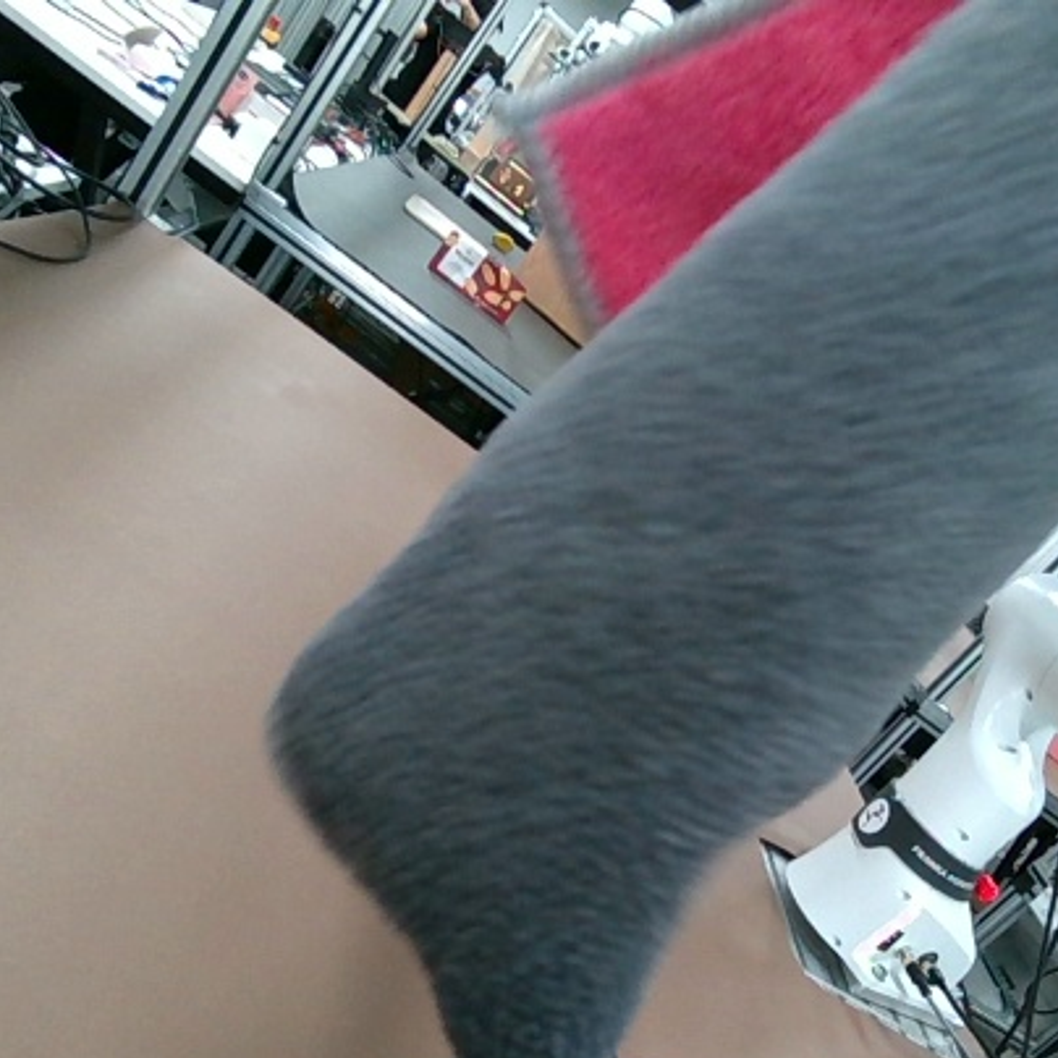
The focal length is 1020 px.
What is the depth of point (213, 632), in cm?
70.9
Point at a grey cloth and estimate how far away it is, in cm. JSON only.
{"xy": [679, 590], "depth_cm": 9.7}
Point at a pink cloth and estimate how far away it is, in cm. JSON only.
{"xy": [656, 155], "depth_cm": 16.9}
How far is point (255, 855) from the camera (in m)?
0.569
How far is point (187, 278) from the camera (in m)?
1.249
